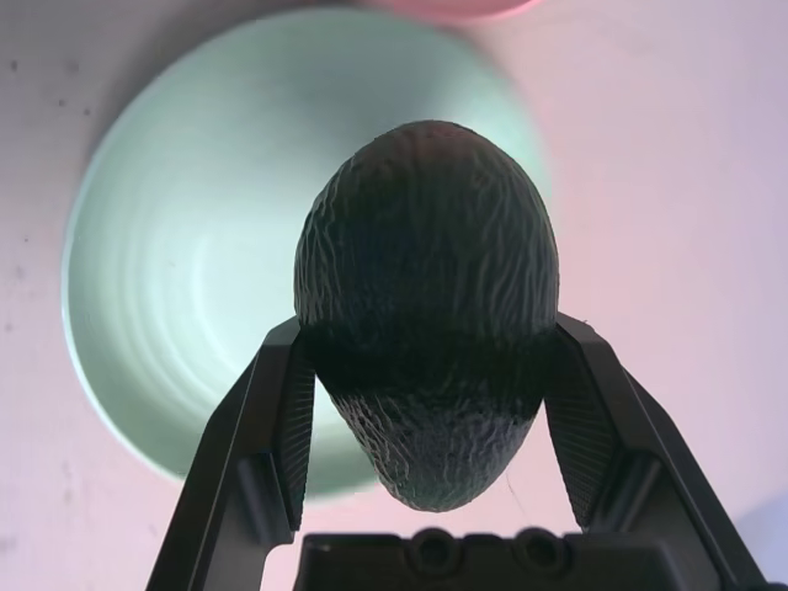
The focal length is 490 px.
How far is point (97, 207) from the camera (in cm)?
15.0
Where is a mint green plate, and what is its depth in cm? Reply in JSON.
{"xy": [186, 282], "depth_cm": 16.5}
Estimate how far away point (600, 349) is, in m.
0.103
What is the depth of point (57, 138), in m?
0.141
